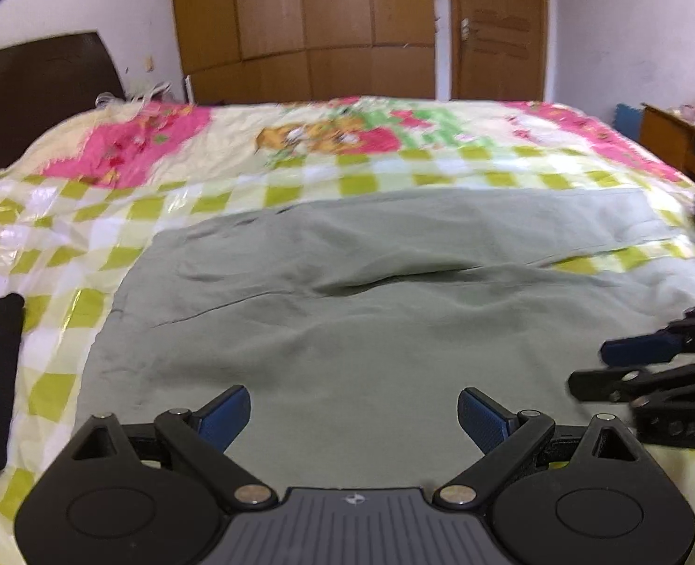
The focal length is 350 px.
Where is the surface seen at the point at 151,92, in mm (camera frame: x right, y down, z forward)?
(-889, -884, 1233)

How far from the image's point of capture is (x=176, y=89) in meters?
1.49

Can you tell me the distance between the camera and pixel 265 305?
28.0 cm

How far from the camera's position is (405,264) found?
0.30 meters

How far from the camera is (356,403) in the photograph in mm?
216

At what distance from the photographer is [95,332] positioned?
0.29 metres

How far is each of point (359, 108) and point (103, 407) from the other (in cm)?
102.1

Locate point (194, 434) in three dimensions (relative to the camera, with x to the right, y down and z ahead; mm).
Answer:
(-39, 38, 77)

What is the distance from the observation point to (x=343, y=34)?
179.6 cm

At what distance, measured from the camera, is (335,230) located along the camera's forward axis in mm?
342

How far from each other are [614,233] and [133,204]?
0.71 m

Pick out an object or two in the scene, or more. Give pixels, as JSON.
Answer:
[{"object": "dark headboard", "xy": [42, 87]}, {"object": "side cabinet", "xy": [679, 133]}]

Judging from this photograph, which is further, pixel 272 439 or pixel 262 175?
pixel 262 175

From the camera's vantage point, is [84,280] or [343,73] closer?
[84,280]

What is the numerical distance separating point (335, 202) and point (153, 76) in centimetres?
186.7

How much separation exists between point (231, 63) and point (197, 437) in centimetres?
242.2

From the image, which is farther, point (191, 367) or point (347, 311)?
point (347, 311)

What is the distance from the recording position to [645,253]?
0.33 m
